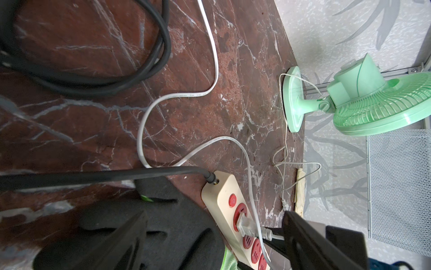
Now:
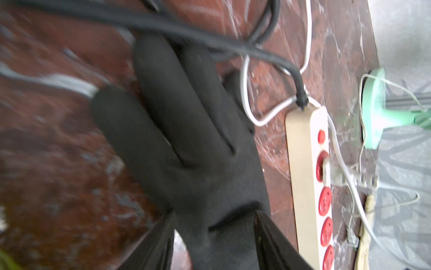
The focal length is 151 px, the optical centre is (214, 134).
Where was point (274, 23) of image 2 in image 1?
[169, 53]
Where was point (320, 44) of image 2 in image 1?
[233, 55]
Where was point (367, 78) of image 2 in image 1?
[285, 76]
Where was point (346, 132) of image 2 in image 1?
[271, 124]
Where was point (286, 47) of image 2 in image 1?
[196, 64]
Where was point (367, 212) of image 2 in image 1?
[298, 183]
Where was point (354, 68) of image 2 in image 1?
[272, 69]
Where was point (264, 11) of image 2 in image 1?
[157, 41]
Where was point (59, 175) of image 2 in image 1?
out of view
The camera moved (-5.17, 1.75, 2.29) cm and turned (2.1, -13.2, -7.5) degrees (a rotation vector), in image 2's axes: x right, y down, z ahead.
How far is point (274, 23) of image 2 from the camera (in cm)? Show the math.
Same point in image 1: (169, 53)
Lens distortion: small, but non-square pixels can throw off triangulation
Depth ≈ 13.1 cm
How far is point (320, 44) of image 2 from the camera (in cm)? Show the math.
Same point in image 1: (233, 55)
Lens distortion: small, but non-square pixels can throw off triangulation
Depth ≈ 22.8 cm
